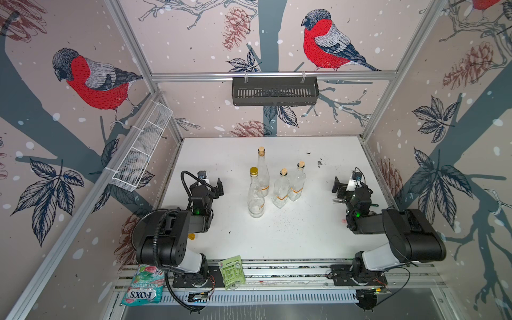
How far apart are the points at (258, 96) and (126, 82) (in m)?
0.607
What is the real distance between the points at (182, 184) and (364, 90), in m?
0.995
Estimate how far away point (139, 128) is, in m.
0.800
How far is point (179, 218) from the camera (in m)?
0.494
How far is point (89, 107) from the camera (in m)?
0.647
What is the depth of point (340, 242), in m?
0.843
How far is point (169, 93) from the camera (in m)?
1.030
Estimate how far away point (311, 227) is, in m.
0.875
